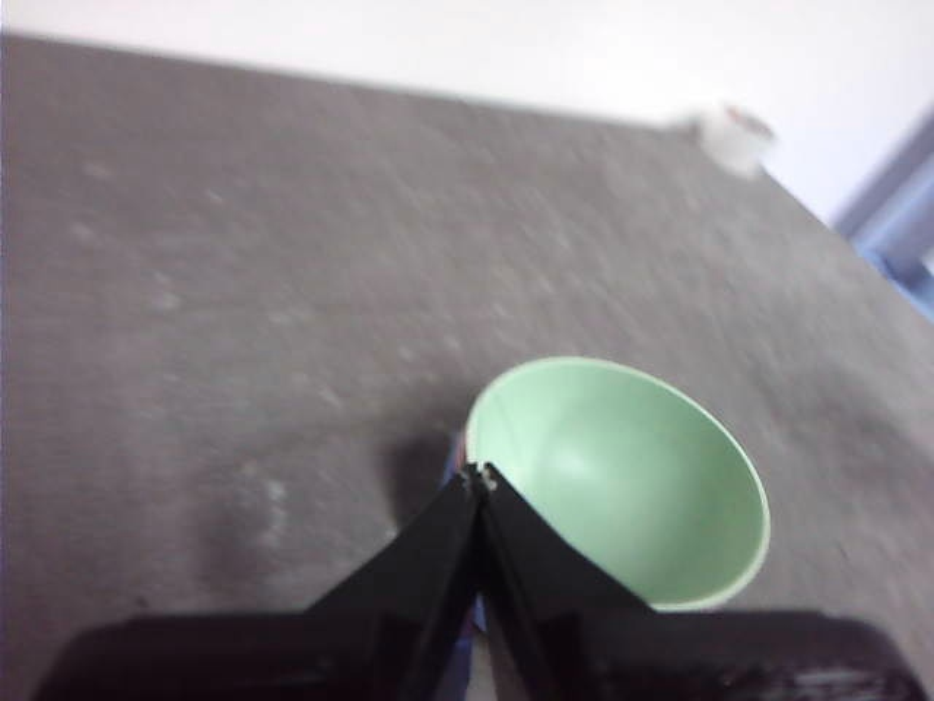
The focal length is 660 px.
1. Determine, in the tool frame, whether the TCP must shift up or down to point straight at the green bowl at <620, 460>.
down
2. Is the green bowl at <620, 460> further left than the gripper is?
No
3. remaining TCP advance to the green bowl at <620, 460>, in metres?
0.233
